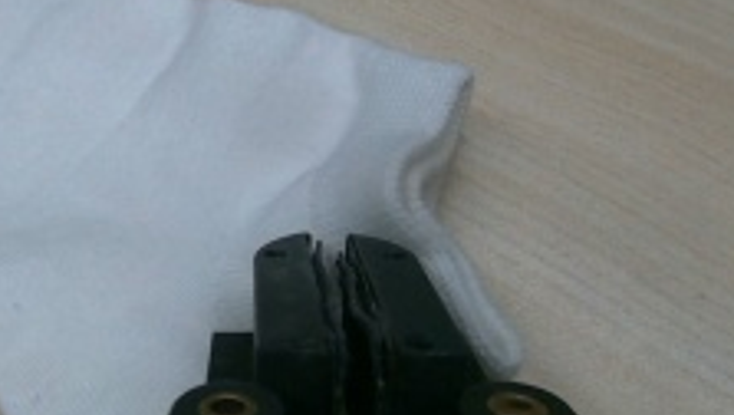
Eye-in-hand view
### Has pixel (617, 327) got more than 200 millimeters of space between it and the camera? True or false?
false

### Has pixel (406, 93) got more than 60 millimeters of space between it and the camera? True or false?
true

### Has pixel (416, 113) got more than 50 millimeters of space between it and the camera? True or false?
true

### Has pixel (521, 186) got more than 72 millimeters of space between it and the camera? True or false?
true

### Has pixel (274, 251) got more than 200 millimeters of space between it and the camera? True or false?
false

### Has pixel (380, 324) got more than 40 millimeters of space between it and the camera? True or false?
true

